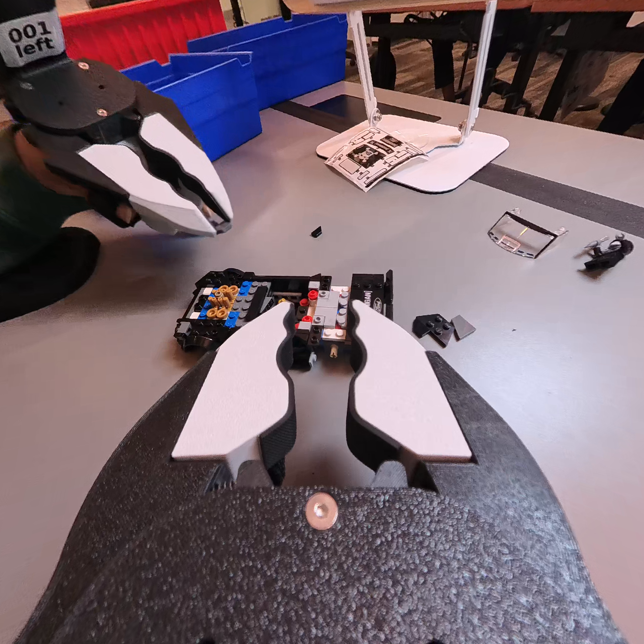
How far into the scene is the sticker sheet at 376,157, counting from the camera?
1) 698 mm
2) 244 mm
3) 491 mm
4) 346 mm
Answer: 4) 346 mm
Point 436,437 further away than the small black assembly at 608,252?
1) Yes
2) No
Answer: 2) No
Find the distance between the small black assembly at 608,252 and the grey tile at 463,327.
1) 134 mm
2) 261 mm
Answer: 1) 134 mm
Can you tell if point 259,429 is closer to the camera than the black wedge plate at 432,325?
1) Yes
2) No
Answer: 1) Yes
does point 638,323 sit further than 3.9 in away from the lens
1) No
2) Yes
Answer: 2) Yes
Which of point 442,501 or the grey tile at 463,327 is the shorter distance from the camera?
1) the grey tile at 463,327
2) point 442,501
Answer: 2) point 442,501
